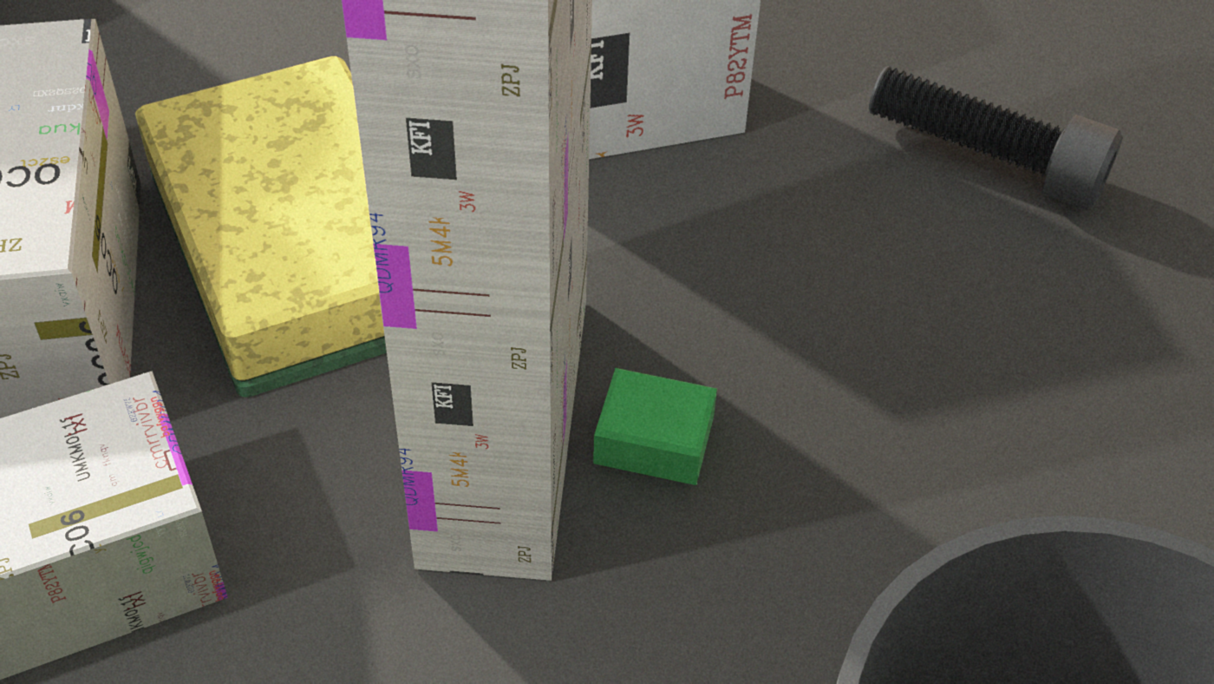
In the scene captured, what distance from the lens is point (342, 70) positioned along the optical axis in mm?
451

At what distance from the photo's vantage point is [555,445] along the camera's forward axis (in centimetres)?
34.5

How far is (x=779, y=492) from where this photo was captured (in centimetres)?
38.8

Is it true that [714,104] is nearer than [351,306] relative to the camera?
No

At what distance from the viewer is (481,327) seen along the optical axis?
0.302m

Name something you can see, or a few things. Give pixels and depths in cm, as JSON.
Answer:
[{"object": "bolt", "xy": [1005, 134], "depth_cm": 45.5}]

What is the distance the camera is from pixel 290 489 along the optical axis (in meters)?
0.385

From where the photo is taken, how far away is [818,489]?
389mm

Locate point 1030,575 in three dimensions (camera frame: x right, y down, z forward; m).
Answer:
(0.071, 0.039, 0.258)

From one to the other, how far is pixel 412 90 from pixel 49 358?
6.16 inches

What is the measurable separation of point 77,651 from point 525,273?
14.9cm

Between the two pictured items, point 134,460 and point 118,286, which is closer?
point 134,460

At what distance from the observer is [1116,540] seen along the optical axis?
250mm

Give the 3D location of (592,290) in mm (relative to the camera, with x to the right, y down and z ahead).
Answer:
(-4, -14, 432)

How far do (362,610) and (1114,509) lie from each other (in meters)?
0.187

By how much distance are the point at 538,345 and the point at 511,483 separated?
48mm

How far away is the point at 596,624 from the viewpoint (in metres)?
0.362

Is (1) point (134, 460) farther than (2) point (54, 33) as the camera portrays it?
No
